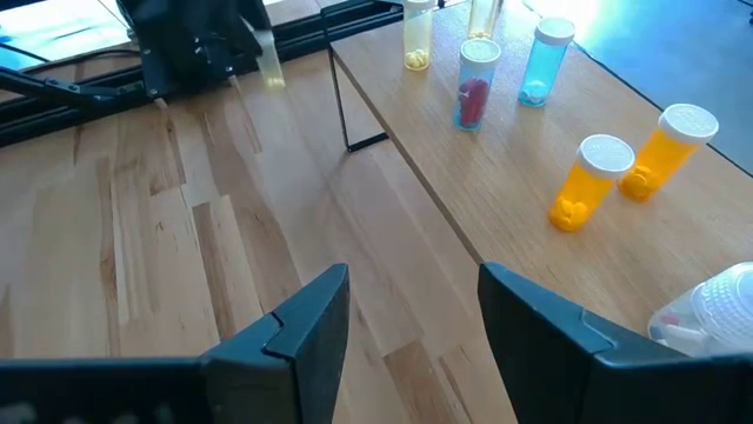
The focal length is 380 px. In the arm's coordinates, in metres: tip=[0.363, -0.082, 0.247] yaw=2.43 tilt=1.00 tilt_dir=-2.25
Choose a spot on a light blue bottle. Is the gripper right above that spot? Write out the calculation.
Light blue bottle: pixel (555, 28)
Going straight down, the gripper lands at: (414, 420)
Offset right in the image ≈ 0.104 m
Offset up in the image ≈ 0.204 m
Image right, in the arm's axes = (cos(yaw), sin(yaw)) = (cos(2.43), sin(2.43)) = (-0.757, 0.653)
Image up, in the arm's axes = (-sin(yaw), cos(yaw)) = (-0.653, -0.757)
Move = offset right * image right + offset up * image up = 0.104 * (-0.757, 0.653) + 0.204 * (-0.653, -0.757) = (-0.212, -0.087) m
Goal = tip + move = (0.363, -0.082) + (-0.212, -0.087) = (0.151, -0.169) m
Length of the move = sqrt((-0.212)^2 + (-0.087)^2) = 0.229 m
Lined up (within 0.02 m)? 0.229 >= 0.02, so no
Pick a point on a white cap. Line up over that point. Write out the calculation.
White cap: pixel (688, 123)
Going straight down, the gripper lands at: (414, 420)
Offset right in the image ≈ 0.152 m
Offset up in the image ≈ 0.110 m
Image right, in the arm's axes = (cos(yaw), sin(yaw)) = (cos(2.43), sin(2.43)) = (-0.757, 0.653)
Image up, in the arm's axes = (-sin(yaw), cos(yaw)) = (-0.653, -0.757)
Move = offset right * image right + offset up * image up = 0.152 * (-0.757, 0.653) + 0.110 * (-0.653, -0.757) = (-0.187, 0.016) m
Goal = tip + move = (0.363, -0.082) + (-0.187, 0.016) = (0.176, -0.066) m
Length of the move = sqrt((-0.187)^2 + 0.016^2) = 0.188 m
Lined up before moving (within 0.02 m)? 0.188 >= 0.02, so no
